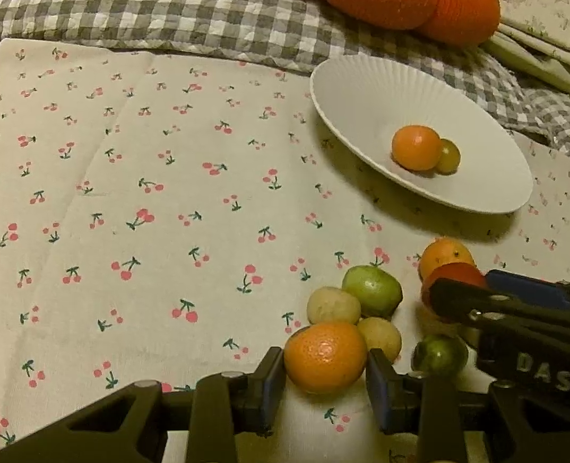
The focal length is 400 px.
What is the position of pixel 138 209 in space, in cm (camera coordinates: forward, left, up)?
(23.3, 9.1, 1.4)

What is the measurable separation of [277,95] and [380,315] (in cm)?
22.3

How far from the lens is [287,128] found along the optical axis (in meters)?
0.310

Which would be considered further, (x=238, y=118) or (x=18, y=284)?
(x=238, y=118)

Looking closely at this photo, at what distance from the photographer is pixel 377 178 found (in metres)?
0.301

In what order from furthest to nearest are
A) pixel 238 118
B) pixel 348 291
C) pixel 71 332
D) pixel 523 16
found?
pixel 523 16 > pixel 238 118 > pixel 348 291 > pixel 71 332

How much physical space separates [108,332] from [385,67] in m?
0.345

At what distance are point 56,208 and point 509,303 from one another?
24.9cm

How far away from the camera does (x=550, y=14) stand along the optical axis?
501 millimetres

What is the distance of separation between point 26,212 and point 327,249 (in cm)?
19.4

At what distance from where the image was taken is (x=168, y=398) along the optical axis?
3.79 inches

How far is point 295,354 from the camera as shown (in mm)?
144

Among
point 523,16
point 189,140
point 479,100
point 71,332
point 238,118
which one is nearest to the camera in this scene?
point 71,332

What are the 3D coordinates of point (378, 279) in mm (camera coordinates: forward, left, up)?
(211, -51, -26)

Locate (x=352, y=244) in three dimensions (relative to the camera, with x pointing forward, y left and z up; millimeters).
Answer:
(250, -43, -8)

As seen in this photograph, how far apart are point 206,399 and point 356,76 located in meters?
0.332

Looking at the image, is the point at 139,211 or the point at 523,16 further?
the point at 523,16

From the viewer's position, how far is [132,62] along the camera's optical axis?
33.8 centimetres

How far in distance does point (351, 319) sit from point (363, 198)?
114 millimetres

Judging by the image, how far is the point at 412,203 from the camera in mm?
295

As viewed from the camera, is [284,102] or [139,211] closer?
[139,211]

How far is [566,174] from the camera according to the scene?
1.317ft

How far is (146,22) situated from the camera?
1.108 ft
